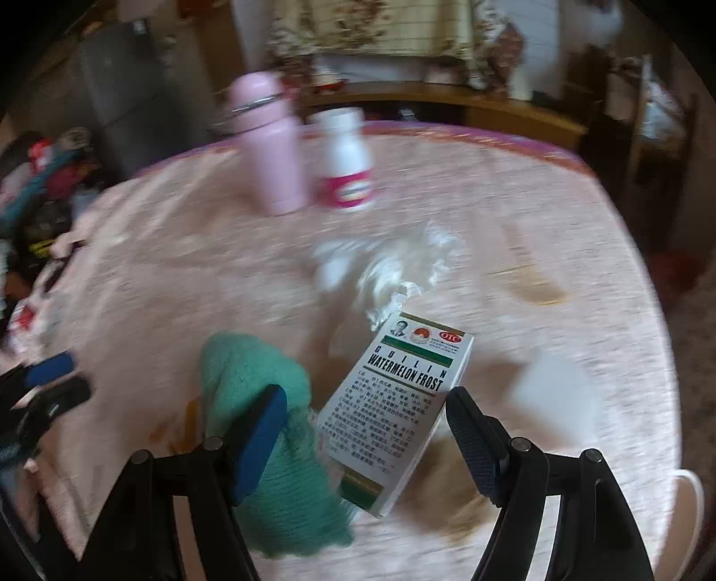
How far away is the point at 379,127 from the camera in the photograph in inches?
17.70

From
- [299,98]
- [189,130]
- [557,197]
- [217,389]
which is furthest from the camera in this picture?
[189,130]

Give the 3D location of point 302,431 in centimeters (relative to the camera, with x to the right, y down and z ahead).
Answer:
(-2.6, 4.9, 10.8)

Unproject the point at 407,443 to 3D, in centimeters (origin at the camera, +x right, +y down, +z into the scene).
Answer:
(1.9, 5.4, 10.7)

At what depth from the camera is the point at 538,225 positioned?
24.5 centimetres

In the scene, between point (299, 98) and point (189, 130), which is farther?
point (189, 130)

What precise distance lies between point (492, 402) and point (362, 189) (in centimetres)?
22.7

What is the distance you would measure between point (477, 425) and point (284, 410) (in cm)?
7.7

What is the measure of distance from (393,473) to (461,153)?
429 millimetres

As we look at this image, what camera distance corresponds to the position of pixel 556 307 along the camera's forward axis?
7.37 inches

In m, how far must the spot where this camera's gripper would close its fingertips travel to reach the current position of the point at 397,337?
0.033

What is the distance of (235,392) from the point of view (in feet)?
0.341

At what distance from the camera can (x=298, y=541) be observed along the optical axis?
7.8 cm

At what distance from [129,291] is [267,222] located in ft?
0.700

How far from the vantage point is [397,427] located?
11.2cm

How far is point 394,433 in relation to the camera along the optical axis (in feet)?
0.363

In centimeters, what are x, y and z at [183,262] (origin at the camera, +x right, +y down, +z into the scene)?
(-21.4, -6.3, 27.5)

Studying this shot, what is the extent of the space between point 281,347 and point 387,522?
0.139m

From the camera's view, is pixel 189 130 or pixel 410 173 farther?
pixel 189 130

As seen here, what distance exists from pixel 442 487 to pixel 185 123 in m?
2.371

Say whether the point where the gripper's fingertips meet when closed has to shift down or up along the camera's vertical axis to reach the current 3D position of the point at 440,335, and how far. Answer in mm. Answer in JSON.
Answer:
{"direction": "up", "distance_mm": 26}

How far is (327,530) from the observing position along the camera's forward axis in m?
0.084

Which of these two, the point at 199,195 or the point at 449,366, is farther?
the point at 199,195

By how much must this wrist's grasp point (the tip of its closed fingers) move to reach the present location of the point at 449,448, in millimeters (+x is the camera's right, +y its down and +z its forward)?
(50, 41, 12)

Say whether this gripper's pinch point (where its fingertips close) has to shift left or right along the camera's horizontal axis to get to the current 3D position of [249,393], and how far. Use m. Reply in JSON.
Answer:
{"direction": "left", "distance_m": 0.049}

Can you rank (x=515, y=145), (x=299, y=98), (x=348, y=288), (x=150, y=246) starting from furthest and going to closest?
(x=299, y=98) > (x=515, y=145) > (x=150, y=246) > (x=348, y=288)

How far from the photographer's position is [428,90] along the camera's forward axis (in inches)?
36.12
